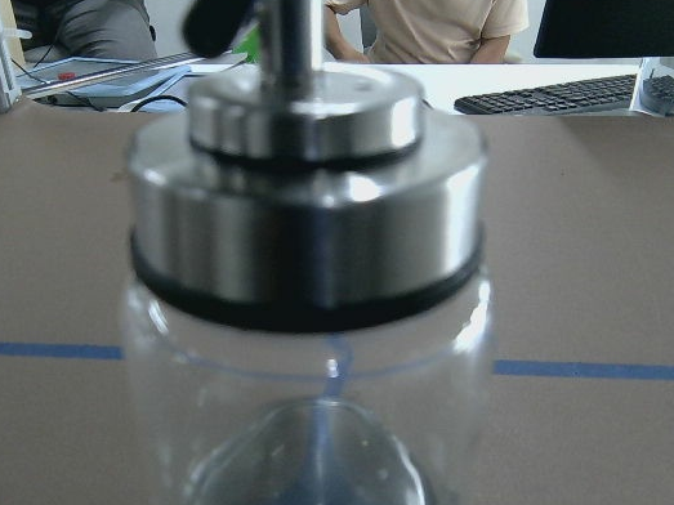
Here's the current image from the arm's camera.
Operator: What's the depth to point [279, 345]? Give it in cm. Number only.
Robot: 21
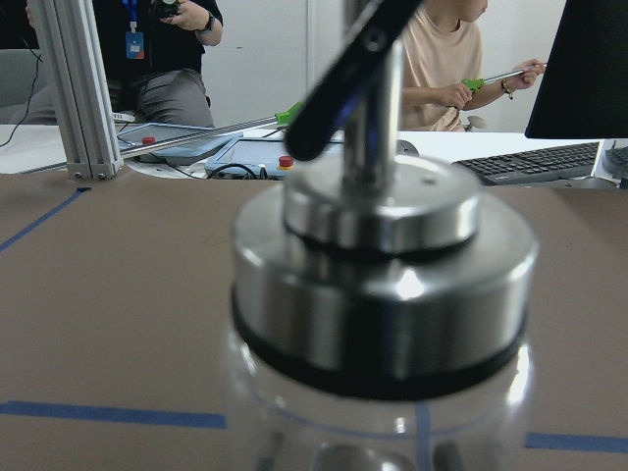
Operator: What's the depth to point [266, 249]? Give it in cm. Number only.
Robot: 15
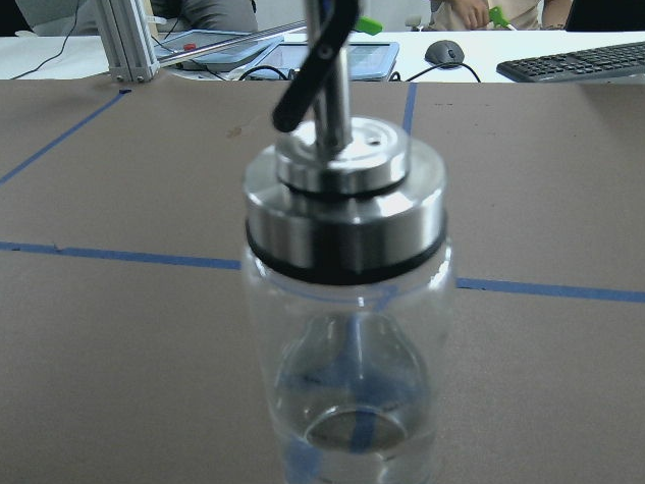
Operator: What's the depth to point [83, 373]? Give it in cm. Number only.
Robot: 28
